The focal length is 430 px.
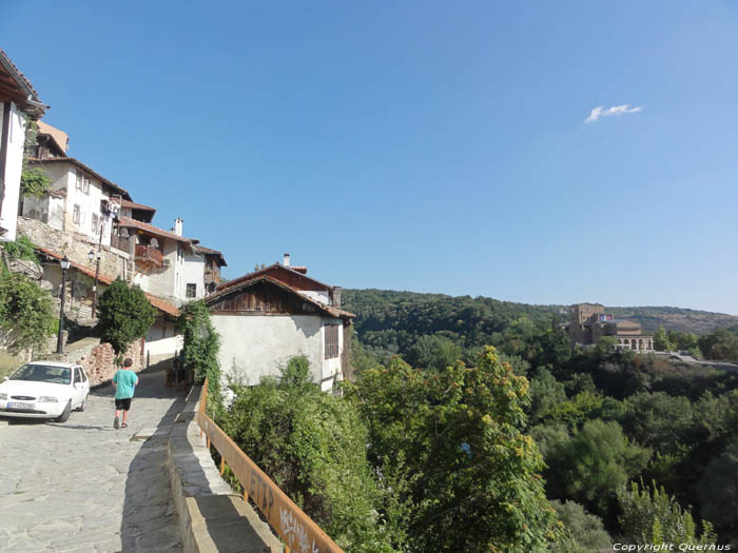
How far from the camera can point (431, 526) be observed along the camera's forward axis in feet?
35.0

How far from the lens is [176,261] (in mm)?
37719

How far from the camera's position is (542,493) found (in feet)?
35.0

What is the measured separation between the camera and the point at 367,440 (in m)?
11.6

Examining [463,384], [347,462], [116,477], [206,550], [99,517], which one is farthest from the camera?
[463,384]

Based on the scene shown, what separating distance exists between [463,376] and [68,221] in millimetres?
29124

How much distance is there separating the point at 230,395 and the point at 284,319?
4.74 meters

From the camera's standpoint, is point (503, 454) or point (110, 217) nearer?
point (503, 454)

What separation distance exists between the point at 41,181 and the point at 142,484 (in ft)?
74.0

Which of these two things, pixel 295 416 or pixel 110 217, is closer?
pixel 295 416

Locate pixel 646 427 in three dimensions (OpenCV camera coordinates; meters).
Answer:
(33.47, 18.16, 52.41)

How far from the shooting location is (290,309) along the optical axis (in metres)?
19.2

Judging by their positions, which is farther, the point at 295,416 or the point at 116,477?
the point at 295,416

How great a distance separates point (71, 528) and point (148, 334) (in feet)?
84.7

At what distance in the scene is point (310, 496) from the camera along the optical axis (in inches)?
310

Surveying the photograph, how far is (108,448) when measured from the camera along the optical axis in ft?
28.2

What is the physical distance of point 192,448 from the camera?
21.3 ft

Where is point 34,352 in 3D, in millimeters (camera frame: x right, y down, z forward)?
(-13215, 2997, 17172)

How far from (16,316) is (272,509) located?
1905cm

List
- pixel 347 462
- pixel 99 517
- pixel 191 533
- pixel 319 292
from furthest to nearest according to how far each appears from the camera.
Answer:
pixel 319 292 > pixel 347 462 > pixel 99 517 > pixel 191 533

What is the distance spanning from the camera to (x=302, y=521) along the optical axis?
7.64 feet

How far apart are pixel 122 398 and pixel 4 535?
6101 millimetres

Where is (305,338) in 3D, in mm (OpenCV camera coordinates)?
(-2786, 2717, 19000)
